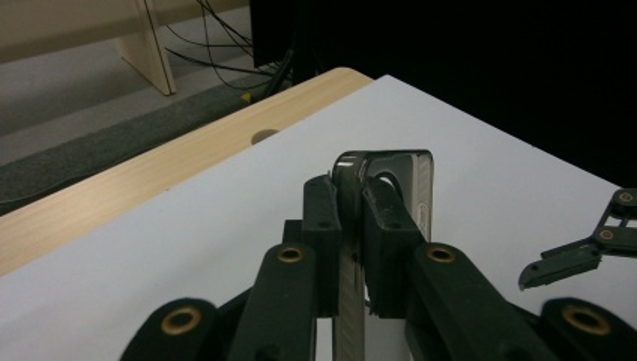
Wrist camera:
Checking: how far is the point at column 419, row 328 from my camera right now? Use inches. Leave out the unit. 2.7
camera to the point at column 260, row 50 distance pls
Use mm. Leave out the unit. 1461
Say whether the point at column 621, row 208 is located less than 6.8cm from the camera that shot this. Nope
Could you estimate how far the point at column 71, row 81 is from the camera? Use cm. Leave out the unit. 166.5
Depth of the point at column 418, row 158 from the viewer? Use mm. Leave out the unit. 124
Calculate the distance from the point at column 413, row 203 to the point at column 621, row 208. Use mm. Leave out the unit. 126
